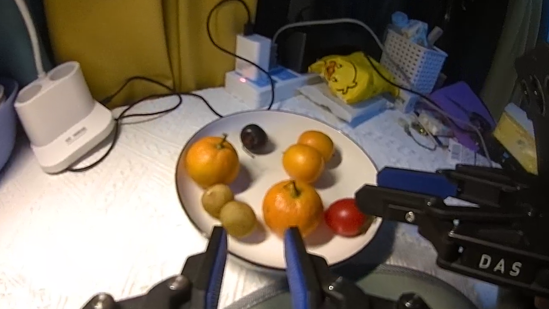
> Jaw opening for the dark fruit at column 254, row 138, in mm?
About 26 mm.
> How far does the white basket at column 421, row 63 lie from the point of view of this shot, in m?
The white basket at column 421, row 63 sits about 0.338 m away.
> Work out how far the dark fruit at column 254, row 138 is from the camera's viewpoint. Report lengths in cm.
24.1 cm.
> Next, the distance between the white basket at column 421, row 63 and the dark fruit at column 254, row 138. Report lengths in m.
Straight line: 0.338 m.
